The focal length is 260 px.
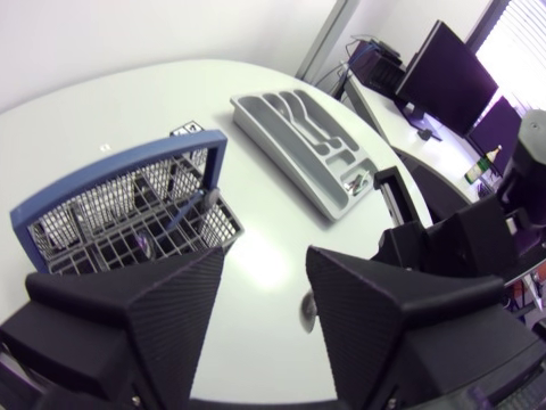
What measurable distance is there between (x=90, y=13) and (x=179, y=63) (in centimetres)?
34.0

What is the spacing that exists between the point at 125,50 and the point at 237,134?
0.404m

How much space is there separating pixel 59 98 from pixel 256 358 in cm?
66.7

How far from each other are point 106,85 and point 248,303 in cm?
59.2

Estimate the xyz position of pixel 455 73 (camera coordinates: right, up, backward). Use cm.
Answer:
(92.4, 63.0, -92.2)

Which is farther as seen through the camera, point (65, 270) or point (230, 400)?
point (230, 400)

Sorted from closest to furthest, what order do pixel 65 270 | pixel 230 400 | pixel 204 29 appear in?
pixel 65 270, pixel 230 400, pixel 204 29

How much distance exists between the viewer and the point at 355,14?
1.190 m

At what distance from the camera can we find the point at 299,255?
0.450 meters

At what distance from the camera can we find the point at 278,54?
1035mm

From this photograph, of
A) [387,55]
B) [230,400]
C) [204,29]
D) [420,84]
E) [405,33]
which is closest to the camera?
[230,400]

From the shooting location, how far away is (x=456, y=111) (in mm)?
1099

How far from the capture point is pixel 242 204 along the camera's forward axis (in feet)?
1.527

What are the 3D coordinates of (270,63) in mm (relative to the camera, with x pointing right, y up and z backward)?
(-9, 647, -1054)

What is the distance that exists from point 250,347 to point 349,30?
1.690 meters

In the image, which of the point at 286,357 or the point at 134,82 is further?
the point at 134,82

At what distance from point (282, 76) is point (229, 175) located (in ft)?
1.845

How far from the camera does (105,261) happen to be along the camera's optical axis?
0.205m

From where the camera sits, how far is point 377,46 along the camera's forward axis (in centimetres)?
109.1

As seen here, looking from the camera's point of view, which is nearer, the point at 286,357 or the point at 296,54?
the point at 286,357

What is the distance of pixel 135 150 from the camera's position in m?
0.174

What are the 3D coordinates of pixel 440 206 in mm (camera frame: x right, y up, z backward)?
(1487, -42, -1940)

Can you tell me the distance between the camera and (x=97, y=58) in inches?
18.28
